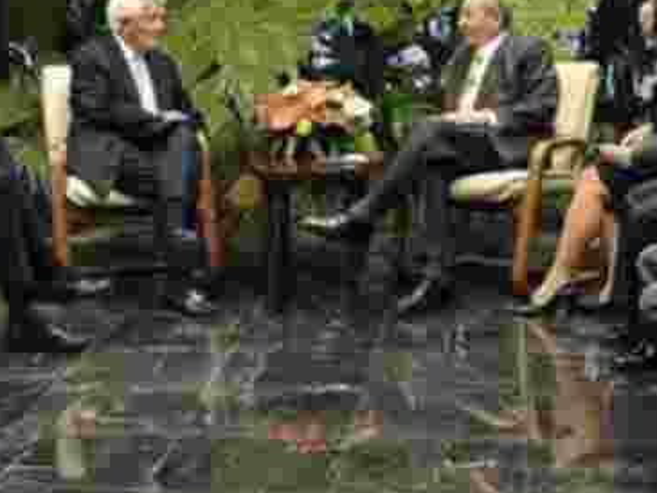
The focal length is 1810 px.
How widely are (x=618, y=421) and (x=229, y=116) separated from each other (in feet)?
7.90

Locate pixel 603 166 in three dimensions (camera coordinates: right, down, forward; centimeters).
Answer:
(93, -27, 620)

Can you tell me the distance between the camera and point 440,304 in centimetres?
659

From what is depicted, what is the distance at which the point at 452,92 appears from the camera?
22.9 ft

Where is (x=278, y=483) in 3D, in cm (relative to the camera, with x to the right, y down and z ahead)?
(-12, 58, 444)

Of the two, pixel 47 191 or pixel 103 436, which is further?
pixel 47 191

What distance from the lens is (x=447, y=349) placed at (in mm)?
5912

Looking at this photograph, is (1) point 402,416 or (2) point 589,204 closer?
(1) point 402,416

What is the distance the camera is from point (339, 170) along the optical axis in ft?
21.3

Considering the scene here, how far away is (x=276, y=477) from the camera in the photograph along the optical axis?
14.7 ft

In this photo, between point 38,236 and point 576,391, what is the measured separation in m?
1.90

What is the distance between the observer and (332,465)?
15.1ft

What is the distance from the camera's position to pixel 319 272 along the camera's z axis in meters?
7.20

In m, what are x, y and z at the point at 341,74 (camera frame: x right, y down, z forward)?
(0.06, -0.76, 7.97)

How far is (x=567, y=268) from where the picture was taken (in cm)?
650

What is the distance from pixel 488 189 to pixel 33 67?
8.07 ft

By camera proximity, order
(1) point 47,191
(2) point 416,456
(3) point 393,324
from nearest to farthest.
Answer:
(2) point 416,456 → (3) point 393,324 → (1) point 47,191

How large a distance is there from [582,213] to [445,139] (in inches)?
22.4

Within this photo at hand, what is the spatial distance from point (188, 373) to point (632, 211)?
1490 millimetres

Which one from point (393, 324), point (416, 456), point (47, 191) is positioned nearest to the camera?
point (416, 456)

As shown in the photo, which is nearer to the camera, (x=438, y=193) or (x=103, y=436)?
(x=103, y=436)

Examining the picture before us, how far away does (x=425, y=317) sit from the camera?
6.40 meters

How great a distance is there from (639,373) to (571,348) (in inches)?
14.7
